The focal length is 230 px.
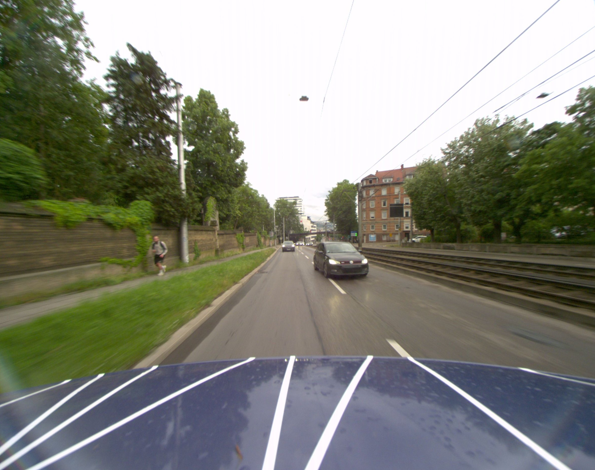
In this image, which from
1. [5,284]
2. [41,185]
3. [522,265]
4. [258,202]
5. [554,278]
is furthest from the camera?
[258,202]

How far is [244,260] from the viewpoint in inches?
545

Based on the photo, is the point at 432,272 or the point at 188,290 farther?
the point at 432,272

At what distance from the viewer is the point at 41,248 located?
6182 mm

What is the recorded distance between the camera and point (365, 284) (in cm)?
791

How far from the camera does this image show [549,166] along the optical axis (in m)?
16.6

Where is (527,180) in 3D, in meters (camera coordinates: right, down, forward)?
(19.08, -4.48, 19.56)

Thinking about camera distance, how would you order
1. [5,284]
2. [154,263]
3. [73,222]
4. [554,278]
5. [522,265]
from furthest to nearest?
[522,265] > [154,263] > [554,278] > [73,222] > [5,284]

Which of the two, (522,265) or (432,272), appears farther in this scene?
(522,265)

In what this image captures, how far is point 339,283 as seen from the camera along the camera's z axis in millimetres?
8348

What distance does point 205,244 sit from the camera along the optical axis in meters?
16.8

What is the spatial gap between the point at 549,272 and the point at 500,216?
53.7 feet

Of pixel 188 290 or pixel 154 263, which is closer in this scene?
pixel 188 290

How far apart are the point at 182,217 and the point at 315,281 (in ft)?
26.7

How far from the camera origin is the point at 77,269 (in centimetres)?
712

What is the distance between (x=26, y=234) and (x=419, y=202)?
41.3 meters

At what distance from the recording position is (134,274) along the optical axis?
9394mm

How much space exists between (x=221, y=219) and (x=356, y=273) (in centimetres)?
1709

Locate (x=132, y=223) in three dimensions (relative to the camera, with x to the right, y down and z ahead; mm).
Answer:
(-6788, -454, 9287)

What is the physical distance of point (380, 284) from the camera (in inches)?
302

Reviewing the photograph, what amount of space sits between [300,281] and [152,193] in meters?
8.20

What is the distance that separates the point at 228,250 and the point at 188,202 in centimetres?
1059

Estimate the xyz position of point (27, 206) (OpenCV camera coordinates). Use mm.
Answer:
(-7253, -761, 6016)
